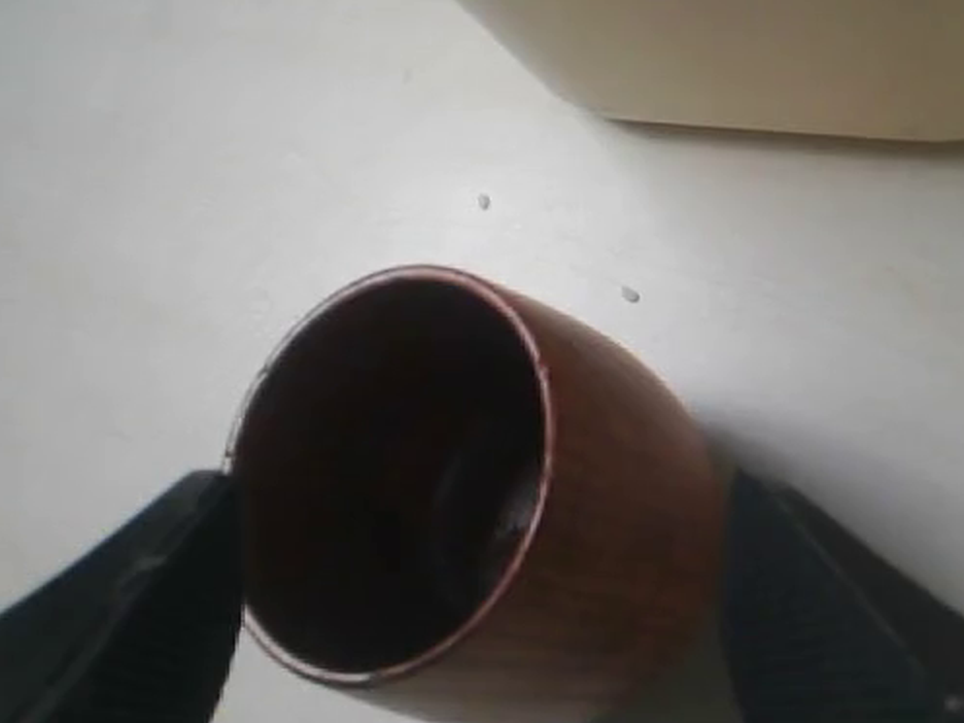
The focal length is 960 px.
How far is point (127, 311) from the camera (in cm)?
33.6
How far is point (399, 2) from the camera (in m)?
0.320
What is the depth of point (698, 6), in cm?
17.5
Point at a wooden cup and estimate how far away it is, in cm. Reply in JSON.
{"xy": [482, 500], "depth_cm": 20.9}
